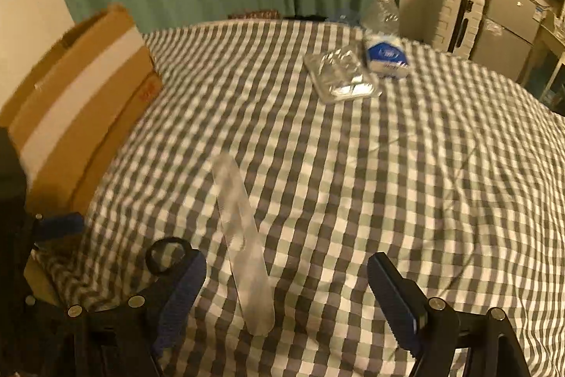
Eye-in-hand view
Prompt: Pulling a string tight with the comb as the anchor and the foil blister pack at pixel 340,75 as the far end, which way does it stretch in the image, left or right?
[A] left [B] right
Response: [B]

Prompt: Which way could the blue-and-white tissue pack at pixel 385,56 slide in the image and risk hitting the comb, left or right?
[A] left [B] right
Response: [A]

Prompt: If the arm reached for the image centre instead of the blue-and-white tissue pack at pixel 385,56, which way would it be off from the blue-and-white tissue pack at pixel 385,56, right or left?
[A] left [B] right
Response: [A]

